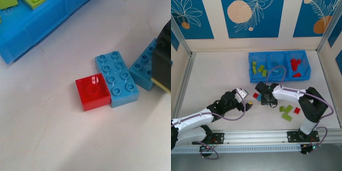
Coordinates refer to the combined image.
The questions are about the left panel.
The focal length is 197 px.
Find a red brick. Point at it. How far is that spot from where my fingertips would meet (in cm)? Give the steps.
Where the fingertips would meet: pixel (92, 146), depth ≈ 9.4 cm
Red brick: pixel (92, 92), depth ≈ 21.3 cm
Forward = object depth − fingertip depth = 21.3 − 9.4 = 11.9 cm
Right of the fingertips ≈ 0.2 cm
Down from the fingertips ≈ -1.5 cm
Straight-line distance = √(forward² + right² + down²) = √(11.9² + 0.2² + (-1.5)²) = 12.0 cm
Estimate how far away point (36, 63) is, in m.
0.269
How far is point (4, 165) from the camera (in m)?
0.198
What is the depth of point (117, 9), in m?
0.318
